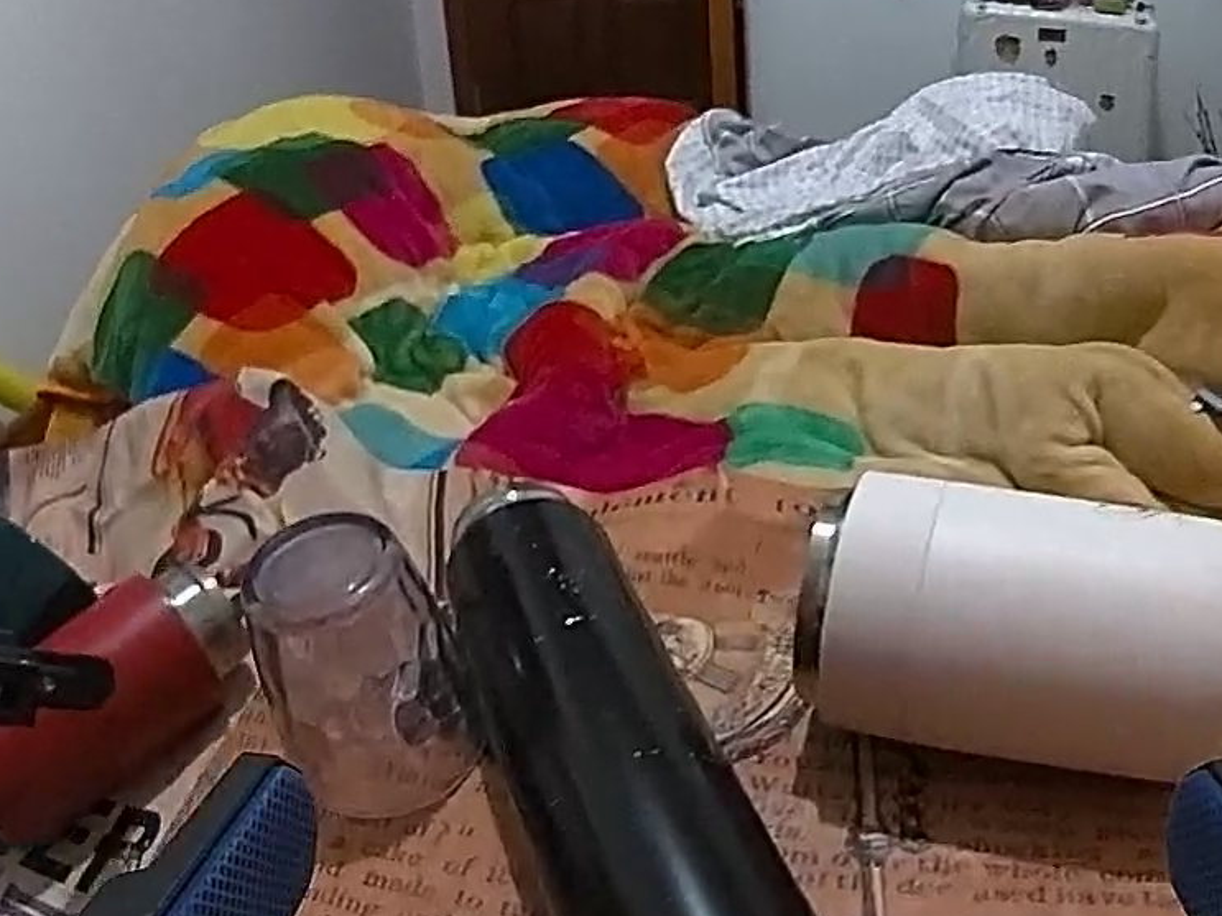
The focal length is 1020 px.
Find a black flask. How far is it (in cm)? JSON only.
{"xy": [630, 780], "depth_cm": 25.1}
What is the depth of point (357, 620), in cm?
28.5
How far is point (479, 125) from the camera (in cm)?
116.6
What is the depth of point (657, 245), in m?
0.865
